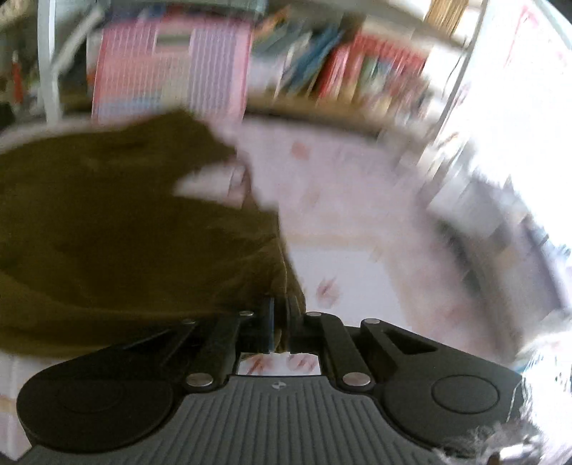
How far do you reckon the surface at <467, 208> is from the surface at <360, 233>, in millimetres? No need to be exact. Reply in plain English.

Measured in 3D, the distance from the surface at <467, 208> to the surface at <360, 233> is 191 mm.

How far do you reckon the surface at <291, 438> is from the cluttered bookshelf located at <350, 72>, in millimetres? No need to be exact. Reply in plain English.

Measured in 3D, the distance from the surface at <291, 438> to the cluttered bookshelf located at <350, 72> is 712 mm.

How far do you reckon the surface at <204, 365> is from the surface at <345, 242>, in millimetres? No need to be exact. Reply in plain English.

Measured in 3D, the distance from the surface at <204, 365> to the surface at <345, 242> is 267 mm.

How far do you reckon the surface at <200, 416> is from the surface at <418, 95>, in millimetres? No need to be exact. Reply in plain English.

Measured in 3D, the distance from the surface at <200, 416> to the surface at <418, 95> is 698 mm.

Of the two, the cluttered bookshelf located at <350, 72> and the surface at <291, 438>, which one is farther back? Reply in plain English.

Of the two, the cluttered bookshelf located at <350, 72> and the surface at <291, 438>, the farther is the cluttered bookshelf located at <350, 72>.

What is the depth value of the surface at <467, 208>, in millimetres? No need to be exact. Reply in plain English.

Along the camera's viewing axis, the surface at <467, 208> is 332 mm out.

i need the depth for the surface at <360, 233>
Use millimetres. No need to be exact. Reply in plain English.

Seen from the camera, the surface at <360, 233> lies at a depth of 324 mm.

